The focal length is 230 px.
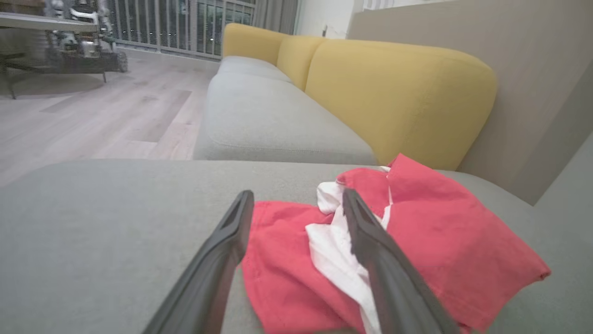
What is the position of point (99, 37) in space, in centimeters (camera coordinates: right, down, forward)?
(-192.5, -136.0, 209.7)

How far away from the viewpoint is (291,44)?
209.0cm

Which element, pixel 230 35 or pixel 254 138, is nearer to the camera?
pixel 254 138

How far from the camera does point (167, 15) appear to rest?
10.254 feet

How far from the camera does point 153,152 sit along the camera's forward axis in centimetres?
111.6

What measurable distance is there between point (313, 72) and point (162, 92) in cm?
142.3

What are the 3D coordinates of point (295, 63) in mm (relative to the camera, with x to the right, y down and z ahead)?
(-8, -935, 1853)

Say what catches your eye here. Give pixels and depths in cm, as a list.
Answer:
- garment (431, 246): 20.1 cm

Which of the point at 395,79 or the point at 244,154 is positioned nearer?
the point at 244,154

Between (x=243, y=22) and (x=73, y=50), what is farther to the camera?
(x=243, y=22)

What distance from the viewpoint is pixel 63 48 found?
202.1cm

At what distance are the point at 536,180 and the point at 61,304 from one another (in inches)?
44.30

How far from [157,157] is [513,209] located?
131.3cm

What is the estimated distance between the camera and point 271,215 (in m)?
0.289

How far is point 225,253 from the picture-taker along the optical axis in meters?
0.072

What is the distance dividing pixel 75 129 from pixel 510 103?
191.8 centimetres

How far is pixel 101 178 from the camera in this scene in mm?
316

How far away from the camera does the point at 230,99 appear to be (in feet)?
2.812
